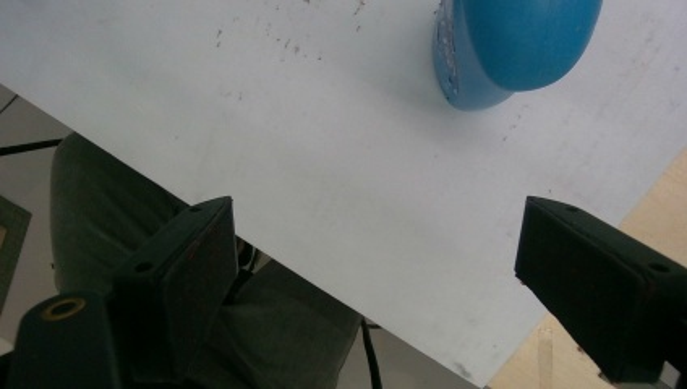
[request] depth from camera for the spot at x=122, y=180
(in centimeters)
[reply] 49 cm.
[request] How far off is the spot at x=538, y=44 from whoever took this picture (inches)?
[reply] 5 in.
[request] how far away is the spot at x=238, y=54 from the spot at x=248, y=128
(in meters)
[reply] 0.07 m.
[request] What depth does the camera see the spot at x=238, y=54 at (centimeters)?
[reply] 32 cm.
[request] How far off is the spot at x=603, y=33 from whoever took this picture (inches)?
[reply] 10 in.
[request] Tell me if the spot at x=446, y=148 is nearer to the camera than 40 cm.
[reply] Yes.
